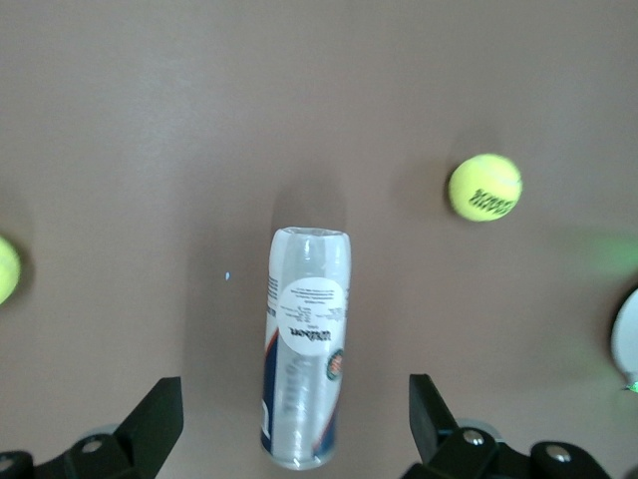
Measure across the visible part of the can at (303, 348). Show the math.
Real size ≈ 7.2 cm
Endpoints: (264, 347), (343, 350)
Size in the image = √((343 - 264)² + (350 - 347)²) = 79 px
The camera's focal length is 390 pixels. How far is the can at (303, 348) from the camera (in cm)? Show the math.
Depth = focal length × real size / size in the image = 390 × 7.2 / 79 = 35.5 cm
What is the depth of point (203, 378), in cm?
38.6
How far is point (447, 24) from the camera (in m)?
0.40
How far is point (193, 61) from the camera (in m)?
0.34
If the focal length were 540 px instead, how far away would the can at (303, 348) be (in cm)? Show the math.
Depth = focal length × real size / size in the image = 540 × 7.2 / 79 = 49.2 cm
